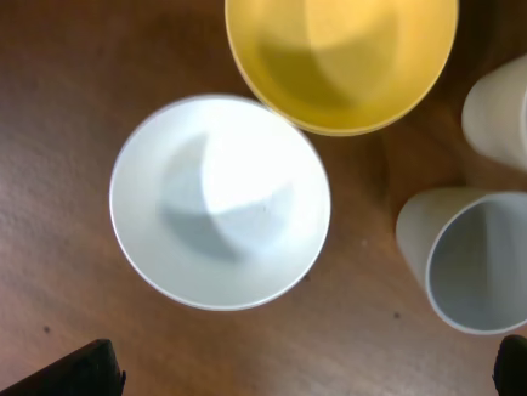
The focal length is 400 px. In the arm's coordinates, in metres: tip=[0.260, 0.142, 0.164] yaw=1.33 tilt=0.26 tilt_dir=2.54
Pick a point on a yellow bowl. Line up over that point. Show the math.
Yellow bowl: pixel (341, 58)
Going straight down, the gripper lands at: (286, 213)
Offset right in the image ≈ 0.034 m
Offset up in the image ≈ 0.099 m
Image right, in the arm's axes = (cos(yaw), sin(yaw)) = (cos(1.33), sin(1.33)) = (0.238, 0.971)
Image up, in the arm's axes = (-sin(yaw), cos(yaw)) = (-0.971, 0.238)
Move = offset right * image right + offset up * image up = 0.034 * (0.238, 0.971) + 0.099 * (-0.971, 0.238) = (-0.088, 0.057) m
Target = tip + move = (0.260, 0.142) + (-0.088, 0.057) = (0.172, 0.199) m
Length of the move = sqrt((-0.088)^2 + 0.057^2) = 0.105 m
Already lined up (within 0.02 m)? 0.105 >= 0.02, so no
